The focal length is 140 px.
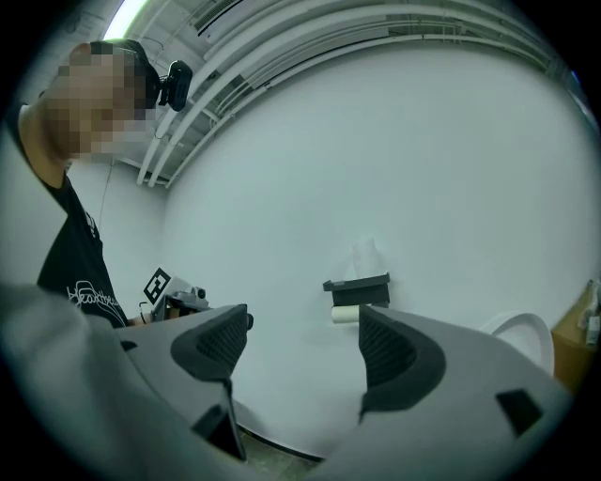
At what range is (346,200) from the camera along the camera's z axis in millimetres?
469

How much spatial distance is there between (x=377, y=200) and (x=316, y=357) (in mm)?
571

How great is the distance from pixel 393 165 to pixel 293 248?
470 millimetres

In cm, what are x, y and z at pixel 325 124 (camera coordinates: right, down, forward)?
(11.7, -54.8, 57.1)

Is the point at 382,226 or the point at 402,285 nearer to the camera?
the point at 402,285

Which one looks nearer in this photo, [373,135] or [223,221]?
[373,135]

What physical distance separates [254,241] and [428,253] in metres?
0.651

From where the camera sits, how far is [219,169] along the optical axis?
931 millimetres

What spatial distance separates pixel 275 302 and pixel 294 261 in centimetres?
18.1

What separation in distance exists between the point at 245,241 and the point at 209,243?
338 mm

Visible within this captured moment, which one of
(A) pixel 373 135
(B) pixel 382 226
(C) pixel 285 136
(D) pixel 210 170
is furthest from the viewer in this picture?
(D) pixel 210 170

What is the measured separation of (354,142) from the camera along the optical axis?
49.1 cm

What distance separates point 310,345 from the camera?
0.426 metres

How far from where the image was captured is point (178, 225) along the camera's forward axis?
3.739 feet

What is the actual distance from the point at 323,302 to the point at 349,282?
15.6 centimetres

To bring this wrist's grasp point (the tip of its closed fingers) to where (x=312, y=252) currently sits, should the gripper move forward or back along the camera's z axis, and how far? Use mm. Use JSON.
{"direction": "forward", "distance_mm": 383}

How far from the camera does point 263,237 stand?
60.0cm

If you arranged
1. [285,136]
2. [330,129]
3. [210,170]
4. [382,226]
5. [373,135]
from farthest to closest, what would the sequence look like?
[210,170], [285,136], [330,129], [373,135], [382,226]

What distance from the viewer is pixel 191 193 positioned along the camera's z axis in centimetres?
112.5

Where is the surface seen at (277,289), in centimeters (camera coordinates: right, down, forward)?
(-9.1, 19.9, 52.3)

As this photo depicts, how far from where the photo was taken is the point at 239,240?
0.667 meters

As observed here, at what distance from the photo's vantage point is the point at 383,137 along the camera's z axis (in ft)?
1.442

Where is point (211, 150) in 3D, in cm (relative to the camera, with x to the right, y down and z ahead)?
(-86.1, -84.3, 110.8)

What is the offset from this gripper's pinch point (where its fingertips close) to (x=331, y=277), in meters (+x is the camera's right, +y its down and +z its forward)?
(0.104, 0.075, 0.337)

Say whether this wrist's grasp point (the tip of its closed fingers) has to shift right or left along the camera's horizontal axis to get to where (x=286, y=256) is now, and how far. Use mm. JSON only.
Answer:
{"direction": "left", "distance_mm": 47}

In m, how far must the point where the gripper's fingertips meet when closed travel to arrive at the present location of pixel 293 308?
0.425
